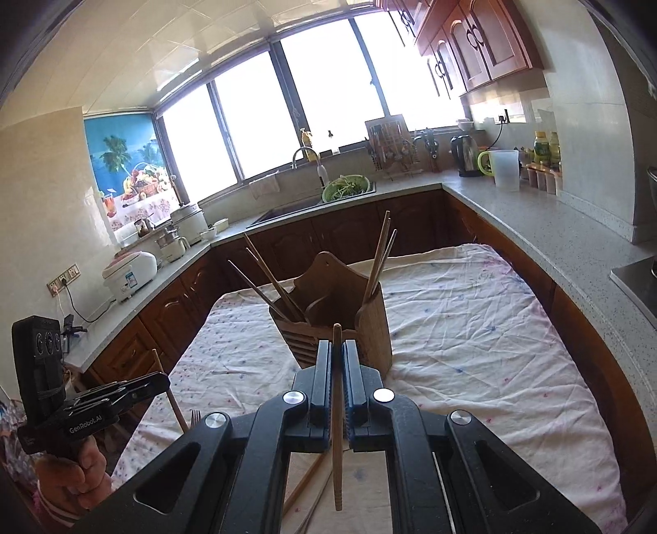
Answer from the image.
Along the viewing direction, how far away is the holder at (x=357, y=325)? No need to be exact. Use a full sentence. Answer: Along the camera's viewing axis, the holder at (x=357, y=325) is 28 centimetres out.
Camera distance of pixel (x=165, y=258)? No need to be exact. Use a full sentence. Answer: By my estimate, pixel (x=165, y=258) is 143 centimetres from the camera.
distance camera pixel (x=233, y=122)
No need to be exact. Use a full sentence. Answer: The photo places pixel (x=233, y=122) at a depth of 176 centimetres.
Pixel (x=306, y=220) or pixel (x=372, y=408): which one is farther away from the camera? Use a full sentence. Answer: Of pixel (x=306, y=220) and pixel (x=372, y=408), the more distant from the viewpoint is pixel (x=306, y=220).
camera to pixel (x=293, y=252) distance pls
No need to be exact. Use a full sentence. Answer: Pixel (x=293, y=252) lies at roughly 145 centimetres from the camera.
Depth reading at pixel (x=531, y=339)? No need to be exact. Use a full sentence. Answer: The distance between the lens and pixel (x=531, y=339) is 30 centimetres.
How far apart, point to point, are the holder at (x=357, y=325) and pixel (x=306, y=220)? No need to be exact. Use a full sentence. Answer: The distance separating the holder at (x=357, y=325) and pixel (x=306, y=220) is roughly 115 centimetres.
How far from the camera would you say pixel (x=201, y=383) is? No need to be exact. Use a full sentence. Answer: Pixel (x=201, y=383) appears at a camera distance of 44 centimetres.
